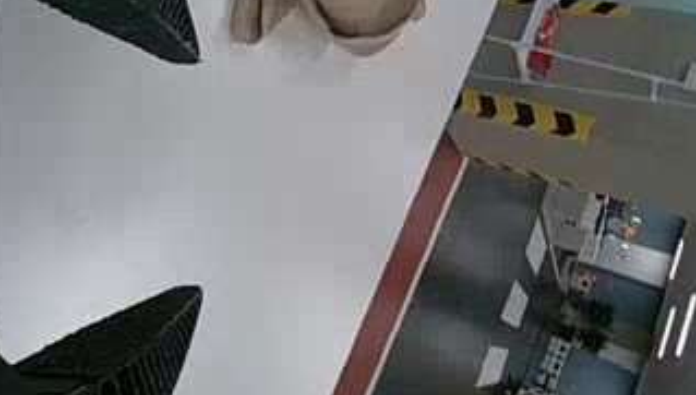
Would you say the surface at [478, 354] lies more than 10 meters from where the camera is? no
Which one's nearer, the surface at [500, 108] or the surface at [485, 1]? That would be the surface at [485, 1].
Is the surface at [348, 297] farther from the camera than the surface at [655, 7], or is it the other way around? The surface at [655, 7] is deeper.
Distance of the surface at [328, 125] from the lens? It's 0.420 meters away.
Give the depth of the surface at [352, 20] relative to the camera. It's about 0.337 meters away.
dist the surface at [328, 125] to the surface at [655, 7]? Around 2.367 meters, point to point.
Distance from the surface at [478, 354] to the surface at [352, 20]? Straight line: 5.886 meters.
What's the 3D distance the surface at [348, 297] to the surface at [500, 108]? My estimate is 1.947 meters.
